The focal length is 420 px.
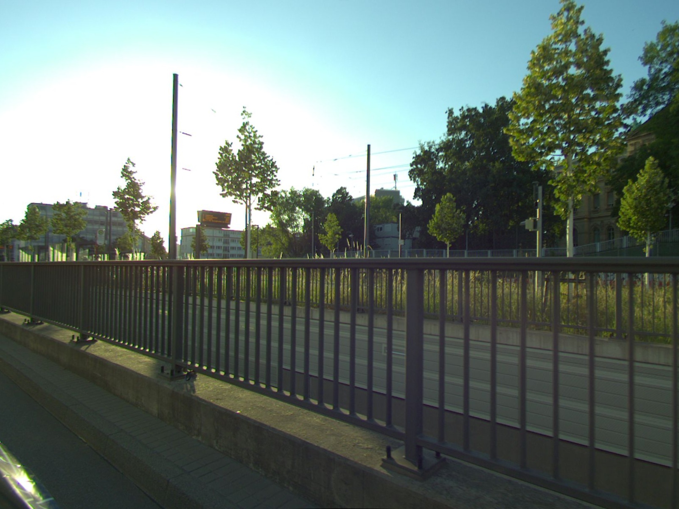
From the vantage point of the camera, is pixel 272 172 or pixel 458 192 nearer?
pixel 272 172

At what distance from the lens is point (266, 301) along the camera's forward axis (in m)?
11.9

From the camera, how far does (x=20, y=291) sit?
7.62 meters

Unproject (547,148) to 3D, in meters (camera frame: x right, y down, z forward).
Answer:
(3.94, -1.95, 7.95)

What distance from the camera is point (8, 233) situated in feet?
137

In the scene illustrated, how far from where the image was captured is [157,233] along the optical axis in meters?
52.9

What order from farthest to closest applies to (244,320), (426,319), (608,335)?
(244,320), (426,319), (608,335)

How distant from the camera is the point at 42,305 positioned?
6.69 meters

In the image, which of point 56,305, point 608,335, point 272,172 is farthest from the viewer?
point 272,172

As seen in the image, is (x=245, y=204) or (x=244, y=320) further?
(x=245, y=204)

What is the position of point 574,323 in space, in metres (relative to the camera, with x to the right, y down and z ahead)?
(4.30, 1.22, 7.68)

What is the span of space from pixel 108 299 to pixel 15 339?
11.7 ft

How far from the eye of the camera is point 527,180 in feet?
143

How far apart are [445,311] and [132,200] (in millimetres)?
18484

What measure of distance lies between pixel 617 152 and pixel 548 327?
3.76 meters

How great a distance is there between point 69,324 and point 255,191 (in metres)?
14.4

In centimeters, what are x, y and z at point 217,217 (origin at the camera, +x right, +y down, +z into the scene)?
(-595, -175, 2075)

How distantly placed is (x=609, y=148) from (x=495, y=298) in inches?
141

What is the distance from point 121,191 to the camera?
21.9 meters

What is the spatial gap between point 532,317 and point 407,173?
44.2m

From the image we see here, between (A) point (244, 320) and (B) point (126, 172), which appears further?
(B) point (126, 172)

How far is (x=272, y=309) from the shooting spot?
11.0 m

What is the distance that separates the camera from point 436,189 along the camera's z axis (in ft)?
164
